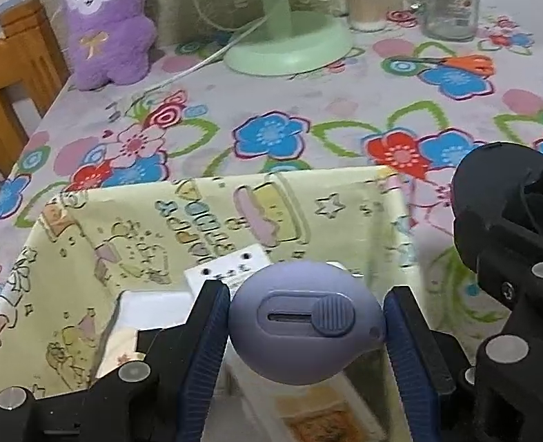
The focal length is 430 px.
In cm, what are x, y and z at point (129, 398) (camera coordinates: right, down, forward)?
(-2.6, 3.3, 7.0)

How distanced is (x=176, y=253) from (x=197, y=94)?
29.8 cm

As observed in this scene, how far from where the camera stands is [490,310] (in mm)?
243

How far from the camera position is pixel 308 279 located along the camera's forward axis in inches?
4.81

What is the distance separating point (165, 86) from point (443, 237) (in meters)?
0.40

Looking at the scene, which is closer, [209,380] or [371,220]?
[209,380]

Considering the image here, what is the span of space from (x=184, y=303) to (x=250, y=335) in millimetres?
170

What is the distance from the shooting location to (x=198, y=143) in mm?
417

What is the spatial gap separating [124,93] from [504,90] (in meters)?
0.48

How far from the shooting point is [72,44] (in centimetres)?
51.7

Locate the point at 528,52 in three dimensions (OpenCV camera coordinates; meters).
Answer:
(0.339, -0.219, 0.456)

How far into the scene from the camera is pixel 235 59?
0.52m

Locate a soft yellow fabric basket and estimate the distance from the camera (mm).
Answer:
(229, 219), 229 mm

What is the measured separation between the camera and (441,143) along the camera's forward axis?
358 mm

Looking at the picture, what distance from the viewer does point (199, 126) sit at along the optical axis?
43.9 centimetres

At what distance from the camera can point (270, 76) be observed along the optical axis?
49.2cm

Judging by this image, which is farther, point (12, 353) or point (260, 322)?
point (12, 353)

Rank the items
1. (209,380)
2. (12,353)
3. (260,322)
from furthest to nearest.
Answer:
(12,353) → (260,322) → (209,380)
